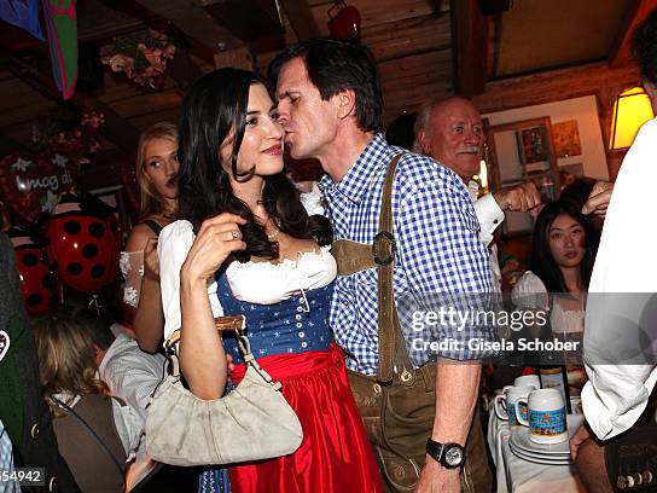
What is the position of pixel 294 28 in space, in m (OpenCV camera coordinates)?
(-0.25, -1.58, 4.82)

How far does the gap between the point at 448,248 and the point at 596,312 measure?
353 millimetres

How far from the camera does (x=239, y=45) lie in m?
3.65

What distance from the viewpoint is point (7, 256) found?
67.4 inches

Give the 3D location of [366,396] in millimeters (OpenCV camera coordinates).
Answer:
(102, 402, 1778)

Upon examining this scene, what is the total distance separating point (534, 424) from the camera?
1.81m

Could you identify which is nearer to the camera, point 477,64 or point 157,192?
point 157,192

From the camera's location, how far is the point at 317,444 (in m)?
1.71

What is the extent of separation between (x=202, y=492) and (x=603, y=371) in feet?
3.49

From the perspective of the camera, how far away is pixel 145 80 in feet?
15.3

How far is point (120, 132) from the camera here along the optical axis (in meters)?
6.41

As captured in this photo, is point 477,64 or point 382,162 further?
point 477,64

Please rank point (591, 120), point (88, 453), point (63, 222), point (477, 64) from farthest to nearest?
point (591, 120), point (477, 64), point (63, 222), point (88, 453)

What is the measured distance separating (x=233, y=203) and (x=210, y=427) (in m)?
0.62

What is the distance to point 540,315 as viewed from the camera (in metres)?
1.97

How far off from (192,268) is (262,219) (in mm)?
442

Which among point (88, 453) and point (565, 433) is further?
point (88, 453)

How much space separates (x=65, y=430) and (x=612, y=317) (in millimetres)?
2130

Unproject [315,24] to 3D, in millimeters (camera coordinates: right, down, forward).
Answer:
(-93, -1623, 4868)

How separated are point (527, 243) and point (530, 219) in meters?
0.27

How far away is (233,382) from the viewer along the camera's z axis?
67.8 inches

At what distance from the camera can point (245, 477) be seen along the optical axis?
1.70 m

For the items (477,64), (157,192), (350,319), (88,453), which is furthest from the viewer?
(477,64)
